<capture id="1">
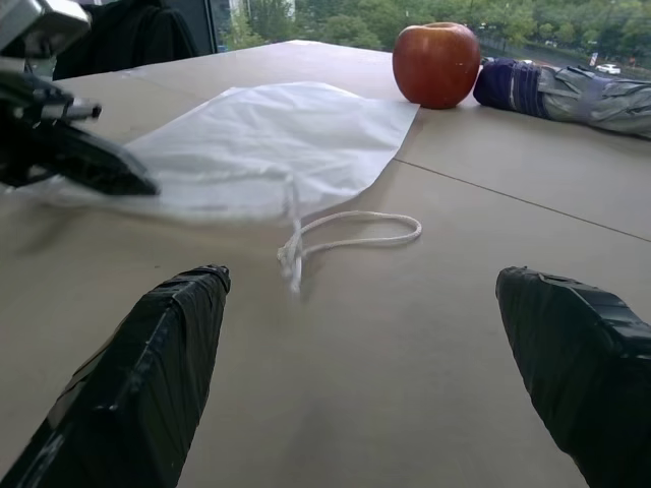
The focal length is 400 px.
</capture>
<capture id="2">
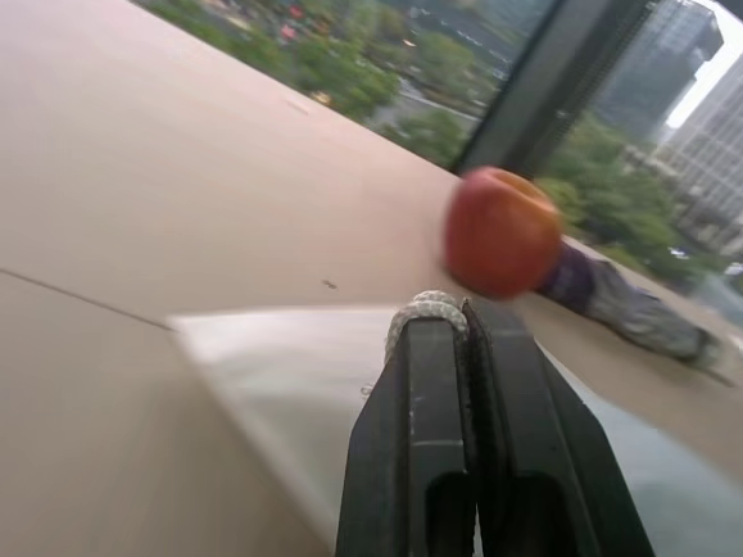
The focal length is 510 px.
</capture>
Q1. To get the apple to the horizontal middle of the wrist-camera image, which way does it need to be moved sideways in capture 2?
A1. left

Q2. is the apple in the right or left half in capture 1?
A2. right

